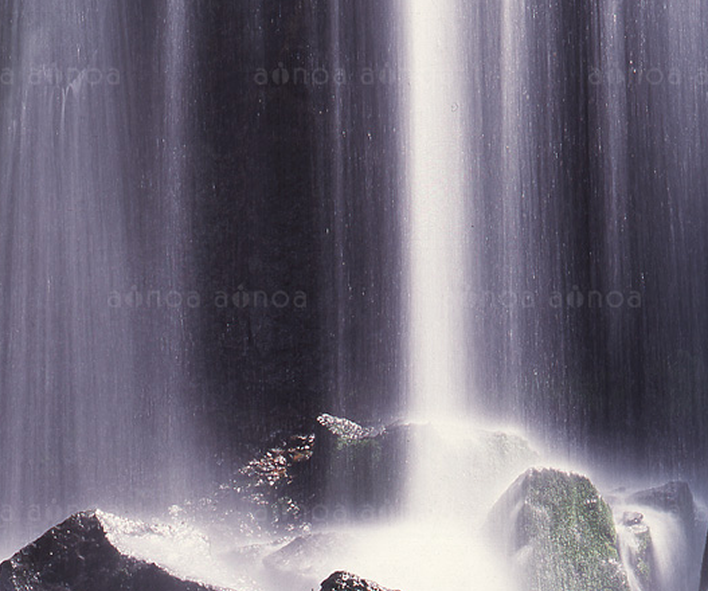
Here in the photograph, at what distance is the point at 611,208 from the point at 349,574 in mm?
6224

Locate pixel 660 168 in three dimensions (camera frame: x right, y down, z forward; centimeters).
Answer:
(336, -139, 957)

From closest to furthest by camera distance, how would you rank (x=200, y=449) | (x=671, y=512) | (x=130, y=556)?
1. (x=130, y=556)
2. (x=671, y=512)
3. (x=200, y=449)

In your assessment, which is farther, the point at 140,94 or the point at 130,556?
the point at 140,94

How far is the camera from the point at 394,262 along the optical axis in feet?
30.4

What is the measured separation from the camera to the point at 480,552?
6.21 metres

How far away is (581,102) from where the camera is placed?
9460 mm

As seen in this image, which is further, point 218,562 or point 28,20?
point 28,20

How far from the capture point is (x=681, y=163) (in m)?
9.53

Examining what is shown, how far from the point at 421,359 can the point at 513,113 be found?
2.77m

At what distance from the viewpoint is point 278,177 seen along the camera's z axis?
9713mm

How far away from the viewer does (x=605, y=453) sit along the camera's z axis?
956 centimetres

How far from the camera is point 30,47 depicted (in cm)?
947

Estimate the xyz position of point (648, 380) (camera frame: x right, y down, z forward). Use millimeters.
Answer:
(3274, 949, 9705)

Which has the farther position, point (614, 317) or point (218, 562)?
point (614, 317)

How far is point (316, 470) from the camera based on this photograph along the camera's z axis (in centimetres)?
799

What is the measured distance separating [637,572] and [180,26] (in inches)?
290

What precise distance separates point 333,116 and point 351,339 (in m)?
2.46

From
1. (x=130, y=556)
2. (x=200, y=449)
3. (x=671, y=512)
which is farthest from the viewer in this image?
(x=200, y=449)

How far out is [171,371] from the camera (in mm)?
9454

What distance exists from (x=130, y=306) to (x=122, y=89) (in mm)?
2396

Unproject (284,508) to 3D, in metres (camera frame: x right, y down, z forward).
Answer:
(-0.64, 1.97, 8.11)

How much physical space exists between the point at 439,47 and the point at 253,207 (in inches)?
104
